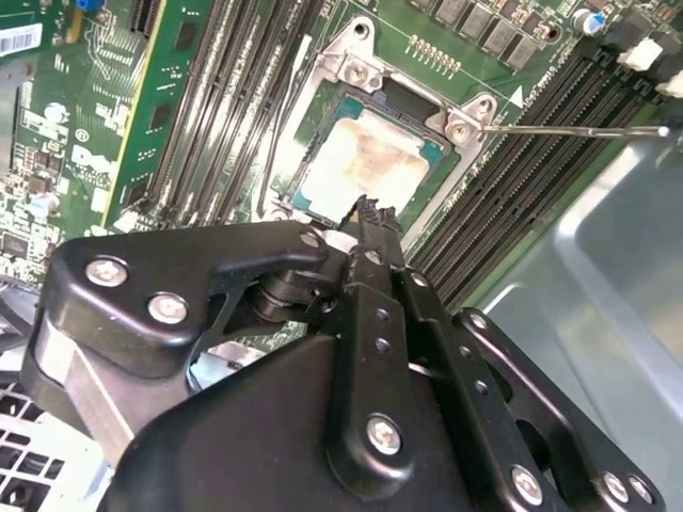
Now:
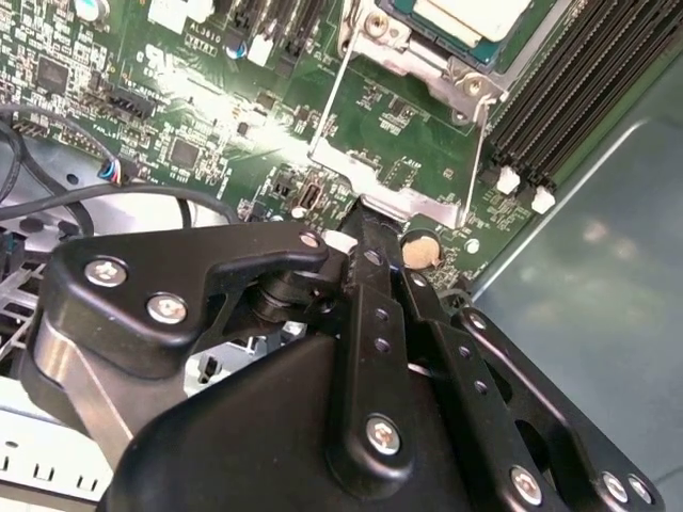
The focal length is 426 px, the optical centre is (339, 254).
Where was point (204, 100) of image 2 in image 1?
hidden
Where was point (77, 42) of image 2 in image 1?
[34, 224]
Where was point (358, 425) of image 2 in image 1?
on the gripper
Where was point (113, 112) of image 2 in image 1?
hidden
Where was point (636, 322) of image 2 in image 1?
hidden
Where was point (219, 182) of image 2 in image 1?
hidden
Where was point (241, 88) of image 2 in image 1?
hidden
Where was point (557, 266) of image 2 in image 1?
hidden
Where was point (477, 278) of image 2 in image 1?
hidden
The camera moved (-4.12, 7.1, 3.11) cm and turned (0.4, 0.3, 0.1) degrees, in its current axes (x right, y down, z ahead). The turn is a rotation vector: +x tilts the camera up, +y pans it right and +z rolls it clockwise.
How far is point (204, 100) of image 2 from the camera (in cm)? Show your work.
Match in image 1: hidden, so can't triangulate
Estimated depth ≈ 17.8 cm
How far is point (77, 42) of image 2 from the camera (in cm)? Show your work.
Match in image 1: (34, 224)
Lens distortion: small
Corrected for the turn = (34, 224) rotated by (-0.4, -0.3, -0.1) degrees = (31, 227)
Parallax in y = 227 − 42 = 185 px
Pixels from centre = 227 − 254 = -27 px
Depth = (focal length × move down − pixels from centre × move ahead) ÷ parallax = (426 × 7.1 − (-27) × 3.11) ÷ 185 = (3024.6 − (-83.97)) ÷ 185 = 3108.57 ÷ 185 = 16.8 cm
